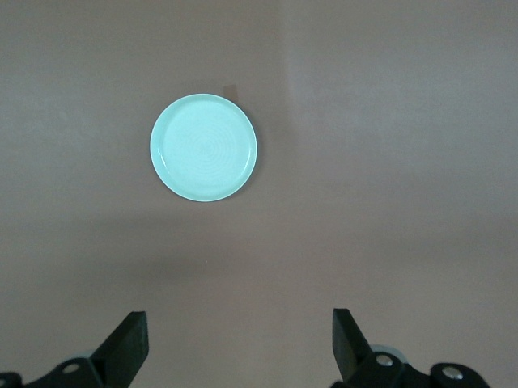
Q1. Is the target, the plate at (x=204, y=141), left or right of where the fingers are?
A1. From what I can see, left.

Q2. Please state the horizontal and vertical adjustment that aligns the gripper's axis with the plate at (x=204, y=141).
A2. Go 3.6 inches to the left and 5.0 inches up.

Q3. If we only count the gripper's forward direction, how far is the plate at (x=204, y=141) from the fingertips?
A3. About 15.8 inches along the axis.

